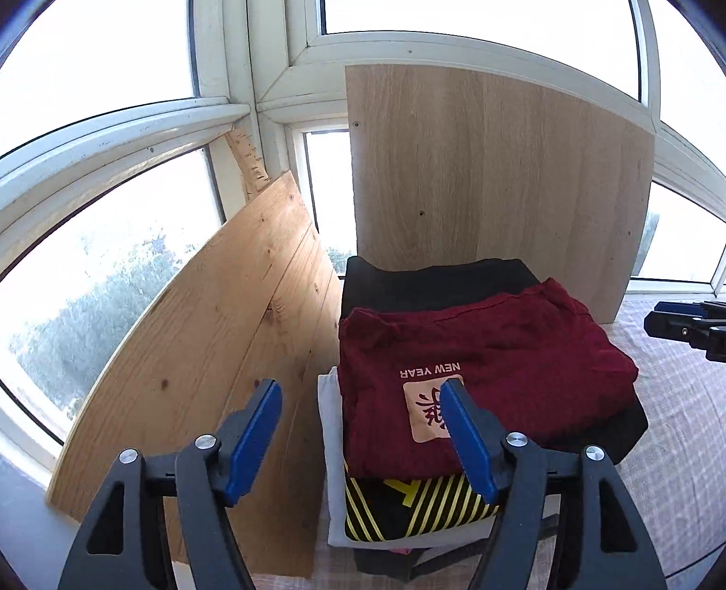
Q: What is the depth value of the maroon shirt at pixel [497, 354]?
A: 0.191 m
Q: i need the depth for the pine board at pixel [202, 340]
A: 0.192 m
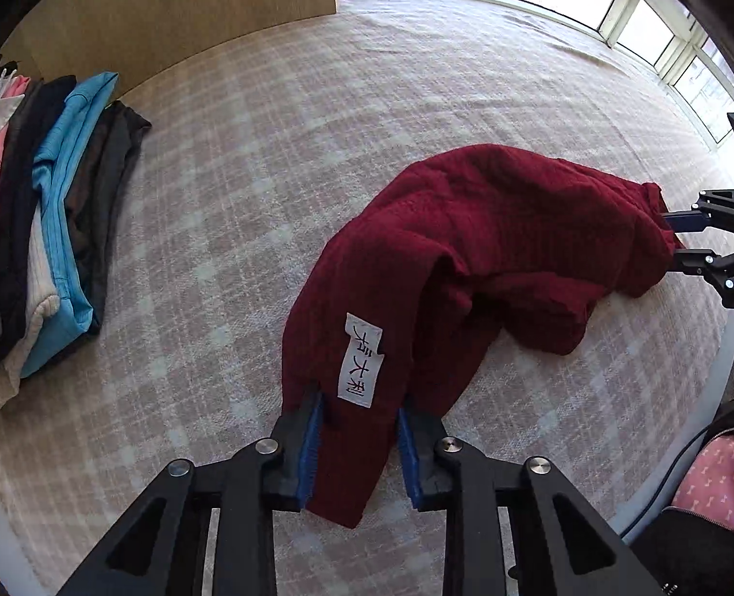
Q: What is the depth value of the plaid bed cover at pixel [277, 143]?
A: 0.195 m
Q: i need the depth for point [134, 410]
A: 0.140 m
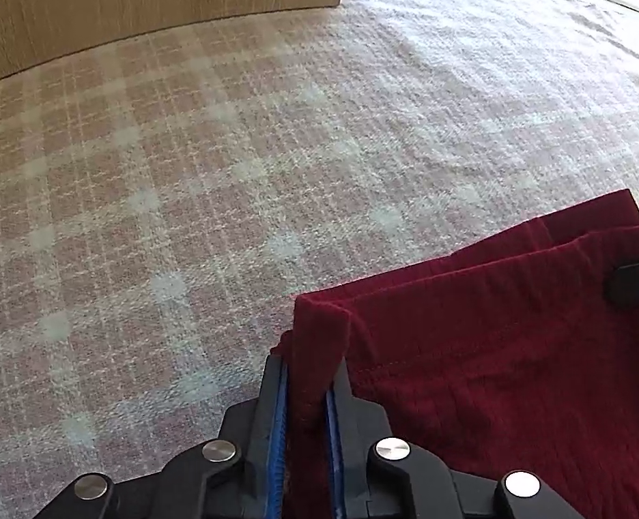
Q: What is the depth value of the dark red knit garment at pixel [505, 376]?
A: 0.141 m
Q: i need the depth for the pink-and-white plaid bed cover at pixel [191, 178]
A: 0.182 m
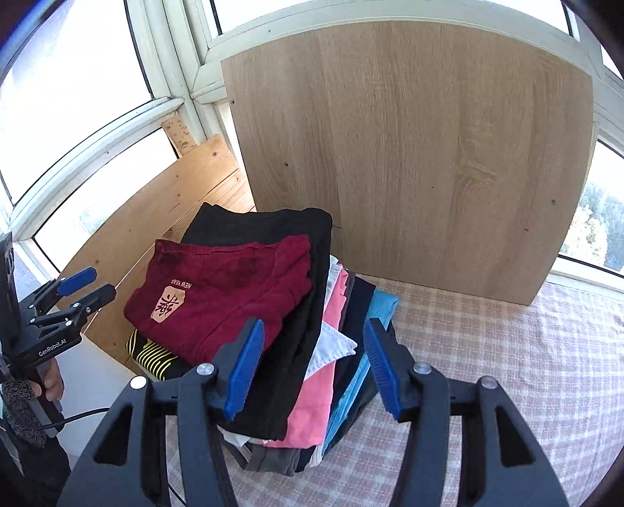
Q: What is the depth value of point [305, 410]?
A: 0.189 m
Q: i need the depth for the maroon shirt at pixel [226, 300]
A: 0.205 m
